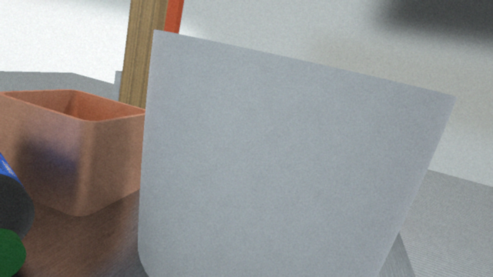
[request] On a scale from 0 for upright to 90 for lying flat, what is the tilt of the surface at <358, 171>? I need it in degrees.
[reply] 3
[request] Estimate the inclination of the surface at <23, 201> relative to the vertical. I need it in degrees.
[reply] 30
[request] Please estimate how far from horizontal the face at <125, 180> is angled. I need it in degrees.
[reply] 90
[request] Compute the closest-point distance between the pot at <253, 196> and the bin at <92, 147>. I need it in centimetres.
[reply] 3.6
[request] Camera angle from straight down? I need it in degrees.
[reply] 76
